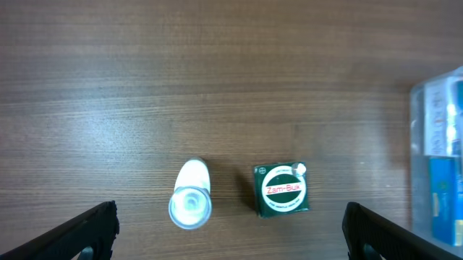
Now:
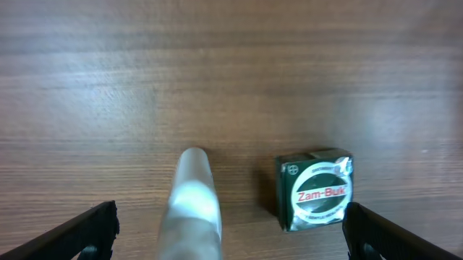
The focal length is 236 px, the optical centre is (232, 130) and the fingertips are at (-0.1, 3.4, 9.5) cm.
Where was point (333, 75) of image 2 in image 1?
[289, 110]
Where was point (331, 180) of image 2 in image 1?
[290, 179]
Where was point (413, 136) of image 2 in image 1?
[352, 152]
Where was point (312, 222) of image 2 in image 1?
[279, 210]
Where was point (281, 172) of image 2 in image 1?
[254, 173]
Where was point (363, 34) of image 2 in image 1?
[308, 83]
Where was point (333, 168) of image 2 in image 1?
[291, 170]
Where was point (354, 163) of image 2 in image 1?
[307, 168]
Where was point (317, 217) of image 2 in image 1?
[282, 206]
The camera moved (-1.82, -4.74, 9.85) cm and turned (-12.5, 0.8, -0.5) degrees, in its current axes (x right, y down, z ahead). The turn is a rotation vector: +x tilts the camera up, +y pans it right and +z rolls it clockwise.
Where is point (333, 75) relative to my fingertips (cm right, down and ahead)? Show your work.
In image 1: (289, 110)
Lens distortion: small
Corrected for the turn = (289, 110) rotated by (12.5, -0.8, 0.5) degrees = (288, 57)
Disparity in x = 288 - 333 = -45 px
Pixels from centre = 288 - 232 = 56 px
Depth = (focal length * move right - pixels from centre * move ahead) / disparity = (236 * (-1.82) - 56 * 9.85) / (-45) = (-429.52 - 551.6) / (-45) = -981.12 / (-45) = 21.8 cm
Right of the camera = (x - centre x) * depth / focal length = (333 - 232) * 21.8 / 236 = 9.3 cm
Down from the camera = (y - centre y) * depth / focal length = (75 - 130) * 21.8 / 236 = -5.1 cm
Offset = (right, down, depth) - fingertips = (9.3, -5.1, 21.8) - (-0.1, 3.4, 9.5) = (9.4, -8.5, 12.3) cm
If I closed now, would that point be between the fingertips? no
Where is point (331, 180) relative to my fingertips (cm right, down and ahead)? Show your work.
In image 1: (290, 179)
Lens distortion: small
Corrected for the turn = (290, 179) rotated by (12.5, -0.8, 0.5) degrees = (285, 127)
Disparity in y = 127 - 180 = -53 px
Pixels from centre = 127 - 130 = -3 px
Depth = (focal length * move down - pixels from centre * move ahead) / disparity = (236 * (-4.74) - (-3) * 9.85) / (-53) = (-1118.64 - (-29.55)) / (-53) = -1089.09 / (-53) = 20.5 cm
Right of the camera = (x - centre x) * depth / focal length = (331 - 232) * 20.5 / 236 = 8.6 cm
Down from the camera = (y - centre y) * depth / focal length = (180 - 130) * 20.5 / 236 = 4.3 cm
Offset = (right, down, depth) - fingertips = (8.6, 4.3, 20.5) - (-0.1, 3.4, 9.5) = (8.7, 0.9, 11.0) cm
If I closed now, would that point be between the fingertips? no
